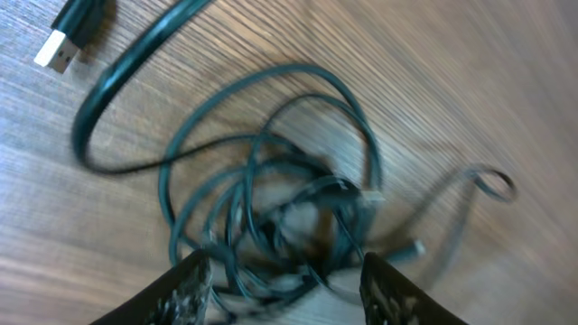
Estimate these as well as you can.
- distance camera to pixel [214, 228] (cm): 16.5
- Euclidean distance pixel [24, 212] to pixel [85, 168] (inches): 1.3
